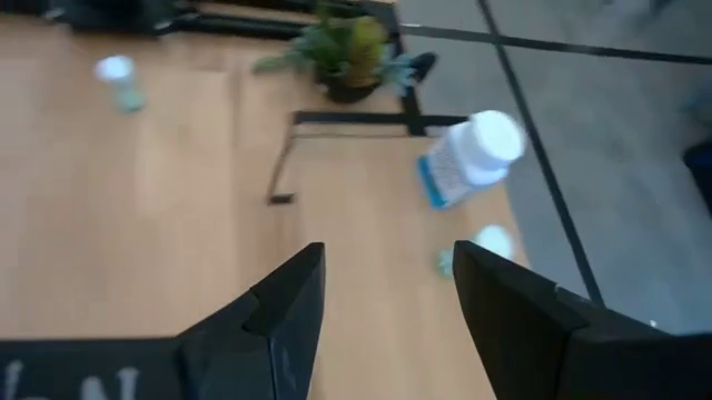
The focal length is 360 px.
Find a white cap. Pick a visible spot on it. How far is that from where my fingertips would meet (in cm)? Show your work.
Where the fingertips would meet: at (389, 257), depth ≈ 10.9 cm
White cap: at (493, 239), depth ≈ 23.4 cm
Ahead = object depth − fingertip depth = 23.4 − 10.9 = 12.5 cm
Right of the fingertips ≈ 8.0 cm
Down from the fingertips ≈ 0.9 cm
Straight-line distance = √(ahead² + right² + down²) = √(12.5² + 8.0² + 0.9²) = 14.9 cm
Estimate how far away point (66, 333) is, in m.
0.315
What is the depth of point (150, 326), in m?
0.337
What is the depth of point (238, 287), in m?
0.373
